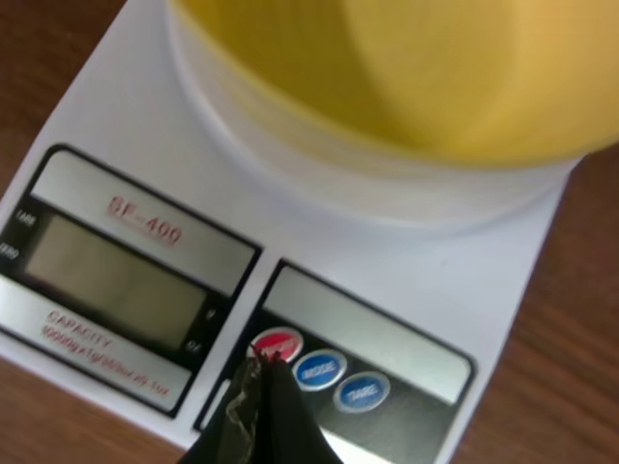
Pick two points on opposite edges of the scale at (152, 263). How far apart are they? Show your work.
Real size: about 15.1 cm
Edges: (27, 157), (492, 372)
Apparent size = sqrt((492 - 27)^2 + (372 - 157)^2) = 512 px
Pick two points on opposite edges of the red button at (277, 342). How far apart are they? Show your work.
Real size: about 1.4 cm
Edges: (255, 339), (302, 347)
Apparent size = sqrt((302 - 255)^2 + (347 - 339)^2) = 48 px
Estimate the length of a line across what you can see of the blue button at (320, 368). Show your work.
Real size: about 1.1 cm
Edges: (315, 351), (326, 386)
Apparent size = sqrt((326 - 315)^2 + (386 - 351)^2) = 37 px
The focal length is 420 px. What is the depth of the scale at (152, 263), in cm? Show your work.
Distance from the camera = focal length * real size / apparent size = 420 * 15.1 / 512 = 12.4 cm
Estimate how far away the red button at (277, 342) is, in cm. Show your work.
Distance from the camera = focal length * real size / apparent size = 420 * 1.4 / 48 = 12.2 cm
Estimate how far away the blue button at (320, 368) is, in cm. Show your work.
Distance from the camera = focal length * real size / apparent size = 420 * 1.1 / 37 = 12.5 cm
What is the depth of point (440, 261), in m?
0.127
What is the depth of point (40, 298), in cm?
11.8
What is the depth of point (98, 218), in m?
0.120
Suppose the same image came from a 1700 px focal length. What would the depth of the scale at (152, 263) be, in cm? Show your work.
Distance from the camera = focal length * real size / apparent size = 1700 * 15.1 / 512 = 50.1 cm
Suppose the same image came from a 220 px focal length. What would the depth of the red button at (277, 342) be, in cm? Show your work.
Distance from the camera = focal length * real size / apparent size = 220 * 1.4 / 48 = 6.4 cm
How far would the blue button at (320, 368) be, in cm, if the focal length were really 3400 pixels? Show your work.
Distance from the camera = focal length * real size / apparent size = 3400 * 1.1 / 37 = 101.1 cm
